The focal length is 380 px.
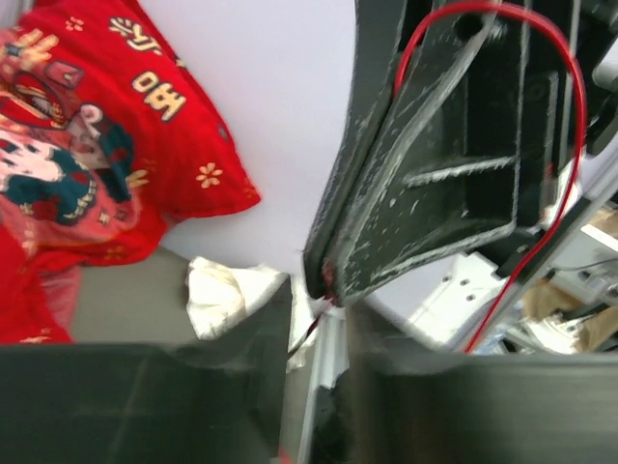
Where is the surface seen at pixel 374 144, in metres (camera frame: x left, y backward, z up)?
(-0.016, -0.098, 0.023)

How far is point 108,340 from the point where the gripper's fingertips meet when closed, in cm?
46.4

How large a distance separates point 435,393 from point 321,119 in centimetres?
68.3

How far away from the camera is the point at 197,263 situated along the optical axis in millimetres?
692

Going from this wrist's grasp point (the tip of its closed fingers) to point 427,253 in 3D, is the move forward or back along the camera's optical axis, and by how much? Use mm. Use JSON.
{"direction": "back", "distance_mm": 41}

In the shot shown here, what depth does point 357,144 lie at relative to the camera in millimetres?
99

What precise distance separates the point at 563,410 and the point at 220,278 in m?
0.67

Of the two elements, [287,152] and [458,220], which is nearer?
[458,220]

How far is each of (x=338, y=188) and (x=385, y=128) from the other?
2.1 centimetres

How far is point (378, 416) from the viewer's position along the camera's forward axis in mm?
61

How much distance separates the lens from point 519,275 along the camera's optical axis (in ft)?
1.46

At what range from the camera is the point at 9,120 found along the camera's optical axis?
507mm

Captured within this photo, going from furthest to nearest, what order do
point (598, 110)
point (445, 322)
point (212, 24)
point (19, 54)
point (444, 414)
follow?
point (212, 24) > point (19, 54) > point (445, 322) > point (598, 110) > point (444, 414)

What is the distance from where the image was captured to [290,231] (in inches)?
30.44

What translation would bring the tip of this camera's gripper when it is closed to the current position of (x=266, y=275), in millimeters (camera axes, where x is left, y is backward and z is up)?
(90, -567, -63)

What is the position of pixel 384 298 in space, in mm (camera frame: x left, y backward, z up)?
(-149, -796, -138)

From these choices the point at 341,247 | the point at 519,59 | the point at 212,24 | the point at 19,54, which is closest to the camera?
the point at 341,247

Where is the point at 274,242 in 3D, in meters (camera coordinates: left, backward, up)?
(0.081, -0.785, -0.020)

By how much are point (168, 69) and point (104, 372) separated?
68.7cm

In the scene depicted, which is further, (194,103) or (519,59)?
(194,103)

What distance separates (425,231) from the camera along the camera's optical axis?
0.373 ft

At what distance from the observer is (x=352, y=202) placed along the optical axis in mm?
90

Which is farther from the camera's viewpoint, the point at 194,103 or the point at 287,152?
the point at 287,152

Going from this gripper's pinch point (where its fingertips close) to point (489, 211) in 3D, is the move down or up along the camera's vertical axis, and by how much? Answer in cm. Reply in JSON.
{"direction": "up", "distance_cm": 2.6}

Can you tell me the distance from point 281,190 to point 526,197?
0.64m

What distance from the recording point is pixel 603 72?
0.699ft

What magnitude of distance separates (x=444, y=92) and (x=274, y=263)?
0.72 m
